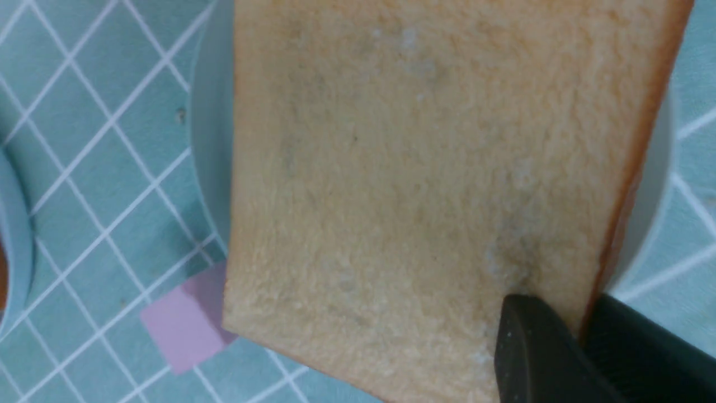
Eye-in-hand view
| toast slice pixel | (414,184) |
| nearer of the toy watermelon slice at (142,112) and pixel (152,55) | Not in the image. |
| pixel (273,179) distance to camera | 0.143 meters. |
